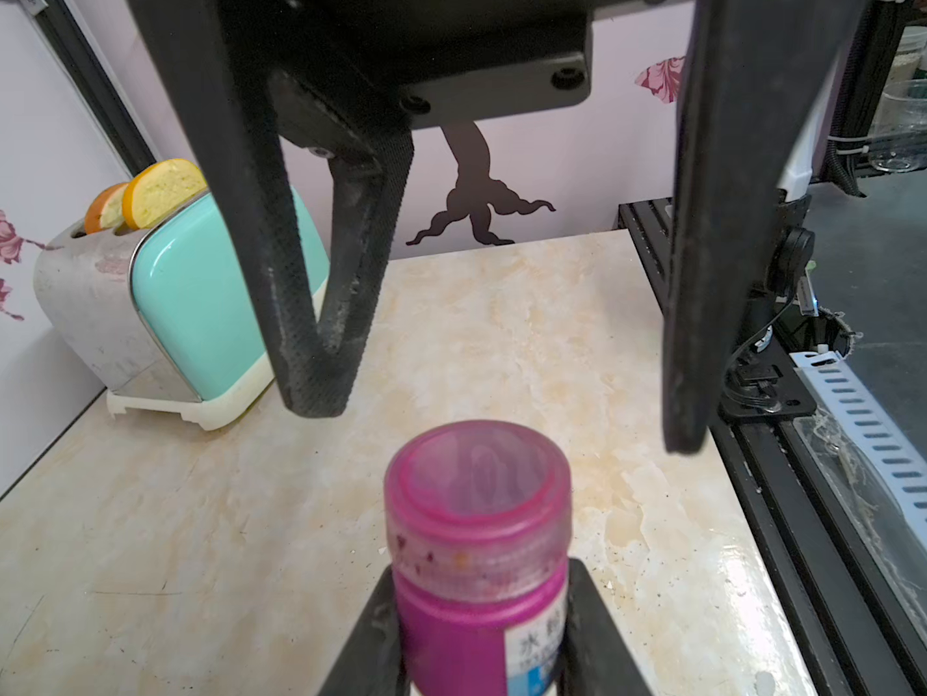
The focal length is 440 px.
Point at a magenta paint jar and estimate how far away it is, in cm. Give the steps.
Position in the image: (478, 481)
Endpoints: (393, 572), (567, 567)
Size in the image = √((567 − 393)² + (572 − 567)²) = 174 px
True size ≈ 2.8 cm
Distance = focal length × true size / size in the image = 440 × 2.8 / 174 = 7.1 cm
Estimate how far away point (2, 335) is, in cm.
50.7
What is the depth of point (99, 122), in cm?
63.9
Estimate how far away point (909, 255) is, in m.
0.486
